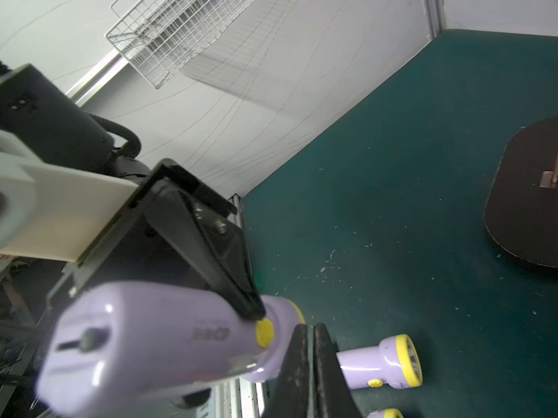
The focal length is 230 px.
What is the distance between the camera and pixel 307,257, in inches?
17.5 inches

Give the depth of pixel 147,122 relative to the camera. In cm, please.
57.6 centimetres

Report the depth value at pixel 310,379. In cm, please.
7.5 centimetres

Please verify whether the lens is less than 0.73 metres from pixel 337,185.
Yep

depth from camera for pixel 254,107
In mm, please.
606 millimetres

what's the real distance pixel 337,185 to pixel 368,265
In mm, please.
194 millimetres

